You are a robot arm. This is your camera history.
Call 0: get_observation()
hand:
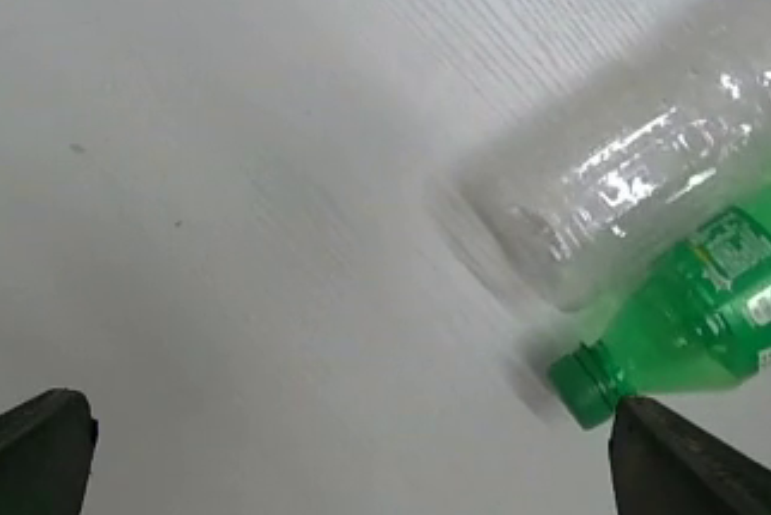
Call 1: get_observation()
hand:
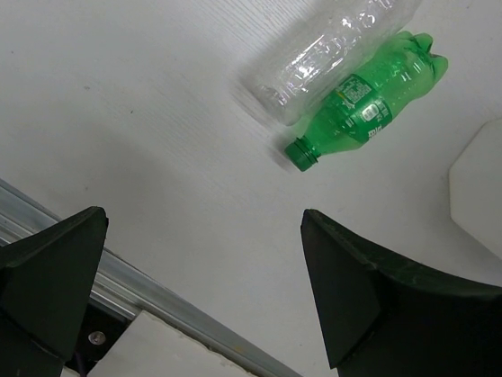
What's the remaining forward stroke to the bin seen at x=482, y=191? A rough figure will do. 129 millimetres
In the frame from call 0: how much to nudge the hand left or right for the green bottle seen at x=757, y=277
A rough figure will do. 141 millimetres right
